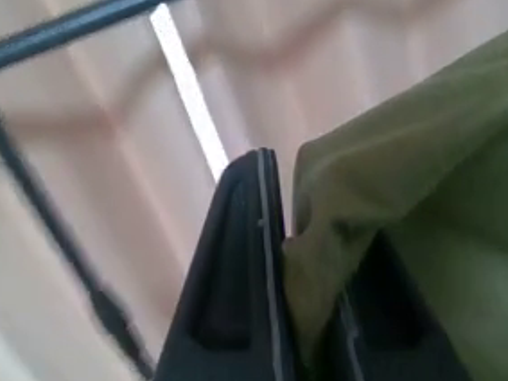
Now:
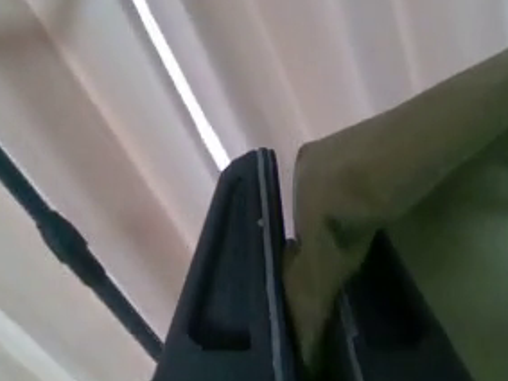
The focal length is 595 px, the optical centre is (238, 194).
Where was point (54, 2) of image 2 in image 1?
[119, 99]
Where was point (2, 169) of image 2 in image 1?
[65, 247]
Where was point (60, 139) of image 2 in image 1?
[107, 216]
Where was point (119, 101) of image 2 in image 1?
[165, 185]
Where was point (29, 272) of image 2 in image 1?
[61, 337]
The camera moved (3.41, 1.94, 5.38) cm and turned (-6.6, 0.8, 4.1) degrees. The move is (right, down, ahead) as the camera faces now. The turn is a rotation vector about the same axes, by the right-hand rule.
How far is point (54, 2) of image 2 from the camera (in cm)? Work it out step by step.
Match in image 1: (119, 99)
Lens distortion: small
Corrected for the turn = (119, 99) rotated by (6.6, -0.8, -4.1) degrees = (98, 36)
Parallax in x = 98 - 54 = 44 px
Pixels from centre = 98 - 238 = -140 px
Depth = (focal length * move right - pixels from centre * move ahead) / parallax = (595 * 3.41 - (-140) * 5.38) / 44 = (2028.95 - (-753.2)) / 44 = 2782.15 / 44 = 63.2 cm
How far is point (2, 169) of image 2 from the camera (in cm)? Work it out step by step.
Match in image 1: (65, 247)
Lens distortion: small
Corrected for the turn = (65, 247) rotated by (6.6, -0.8, -4.1) degrees = (59, 191)
Parallax in x = 59 - 2 = 57 px
Pixels from centre = 59 - 238 = -179 px
Depth = (focal length * move right - pixels from centre * move ahead) / parallax = (595 * 3.41 - (-179) * 5.38) / 57 = (2028.95 - (-963.02)) / 57 = 2991.97 / 57 = 52.5 cm
